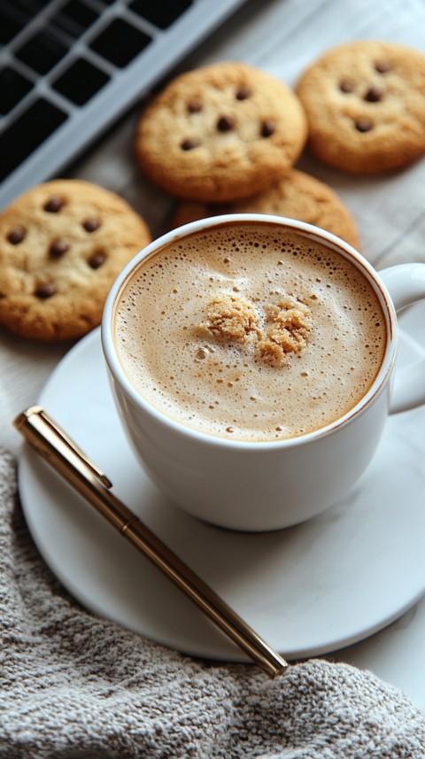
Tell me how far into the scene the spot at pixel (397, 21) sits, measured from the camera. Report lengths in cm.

approximately 54.8 cm

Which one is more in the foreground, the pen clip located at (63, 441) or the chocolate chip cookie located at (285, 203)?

the pen clip

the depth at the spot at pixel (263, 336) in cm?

approximately 37.5 cm

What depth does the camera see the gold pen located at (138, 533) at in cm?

approximately 39.5 cm

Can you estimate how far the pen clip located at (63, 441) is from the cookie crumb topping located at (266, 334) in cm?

approximately 8.1 cm

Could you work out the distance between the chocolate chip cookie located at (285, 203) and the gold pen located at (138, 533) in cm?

approximately 15.6 cm

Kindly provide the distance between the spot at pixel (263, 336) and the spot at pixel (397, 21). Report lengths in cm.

approximately 23.1 cm

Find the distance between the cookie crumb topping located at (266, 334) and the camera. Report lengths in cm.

approximately 37.5 cm

